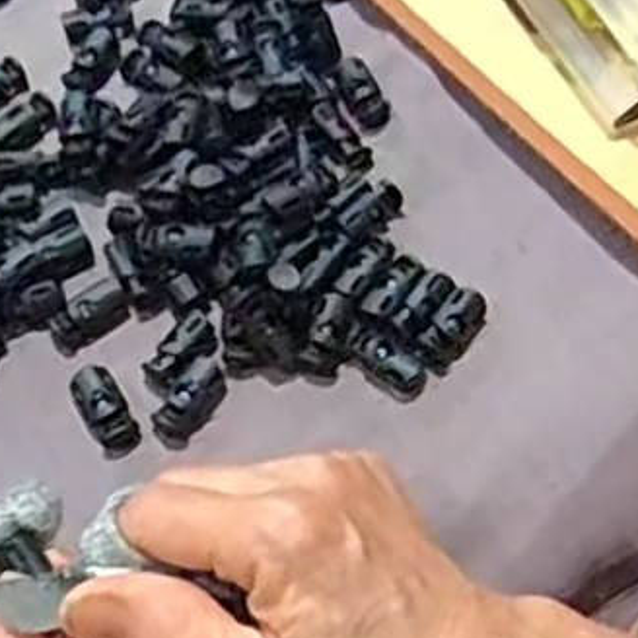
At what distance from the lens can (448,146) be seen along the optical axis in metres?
0.45

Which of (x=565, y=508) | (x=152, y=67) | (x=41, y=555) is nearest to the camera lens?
(x=41, y=555)

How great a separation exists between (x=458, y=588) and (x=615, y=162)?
0.17 metres

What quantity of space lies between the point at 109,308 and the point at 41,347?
2.6cm

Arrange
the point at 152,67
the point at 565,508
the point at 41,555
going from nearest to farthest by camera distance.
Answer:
the point at 41,555
the point at 565,508
the point at 152,67

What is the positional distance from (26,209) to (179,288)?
6.7 centimetres

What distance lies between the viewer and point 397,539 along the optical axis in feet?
1.10

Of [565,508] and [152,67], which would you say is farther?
[152,67]

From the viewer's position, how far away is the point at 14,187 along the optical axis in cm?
44.8

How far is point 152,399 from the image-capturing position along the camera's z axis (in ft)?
1.33

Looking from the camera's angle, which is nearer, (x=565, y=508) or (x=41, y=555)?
(x=41, y=555)

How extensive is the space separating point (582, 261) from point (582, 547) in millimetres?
102

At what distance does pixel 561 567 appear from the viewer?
0.39 meters

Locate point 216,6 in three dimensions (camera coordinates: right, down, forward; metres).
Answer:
(-0.039, -0.119, 0.477)

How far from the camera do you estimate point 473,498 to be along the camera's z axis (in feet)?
1.25

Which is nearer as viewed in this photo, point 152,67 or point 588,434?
point 588,434

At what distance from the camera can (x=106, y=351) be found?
420 mm

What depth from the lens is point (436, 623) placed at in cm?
32.3

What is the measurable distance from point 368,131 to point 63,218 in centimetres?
11.5

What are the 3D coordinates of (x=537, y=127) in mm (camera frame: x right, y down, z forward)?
(79, -69, 440)

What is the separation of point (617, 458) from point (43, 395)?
0.19 m

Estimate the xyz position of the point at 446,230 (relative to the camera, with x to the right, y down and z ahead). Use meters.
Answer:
(0.045, -0.031, 0.437)

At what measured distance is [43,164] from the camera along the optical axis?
1.487ft
